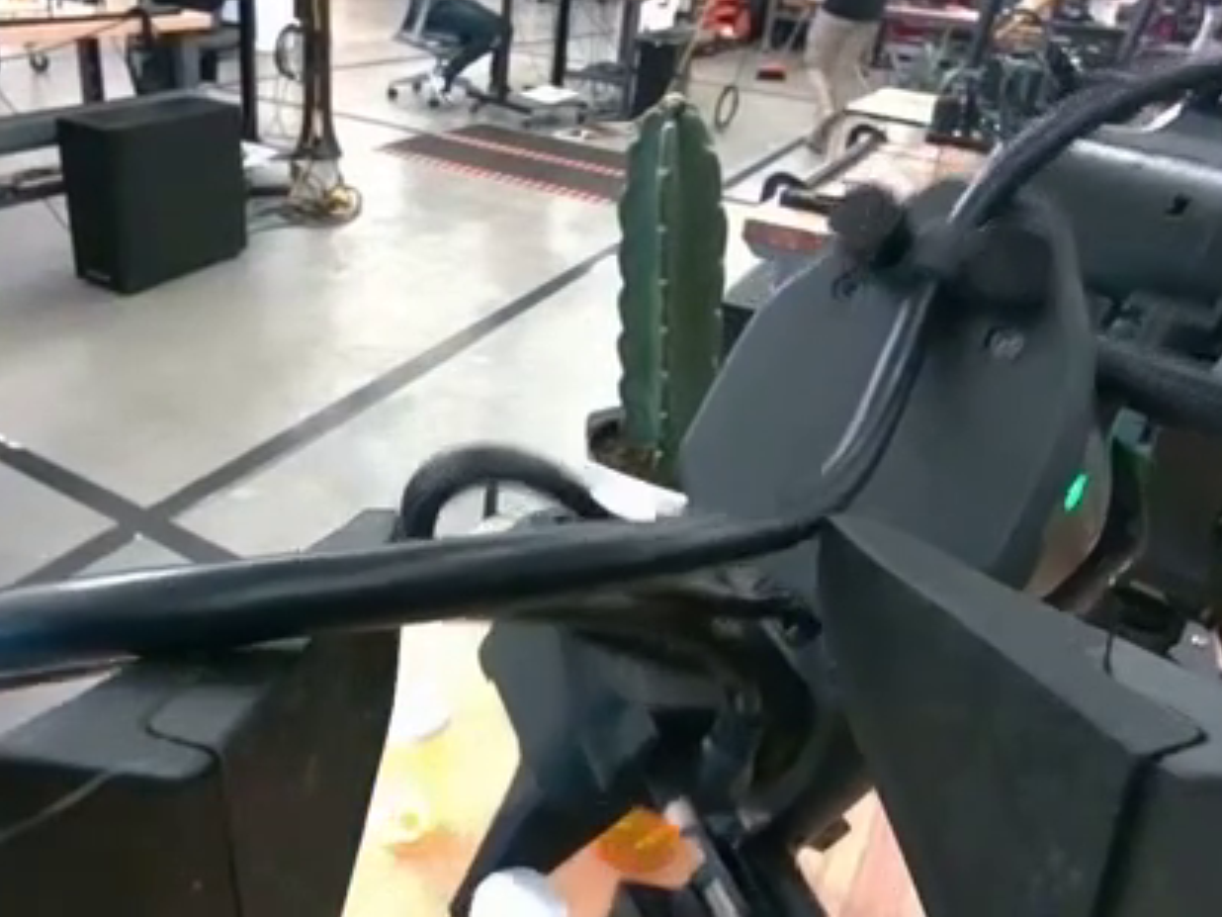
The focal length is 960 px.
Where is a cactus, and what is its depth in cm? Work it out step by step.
Location: (671, 212)
Edge pixels: (667, 479), (675, 96)
Size in the image = √((675 − 667)² + (479 − 96)²) = 383 px
Physical size ≈ 23.8 cm
Distance from the camera = focal length × physical size ÷ size in the image = 960 × 23.8 ÷ 383 = 59.7 cm
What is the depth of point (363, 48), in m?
6.00
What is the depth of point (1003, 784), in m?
0.07
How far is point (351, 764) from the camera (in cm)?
8.4
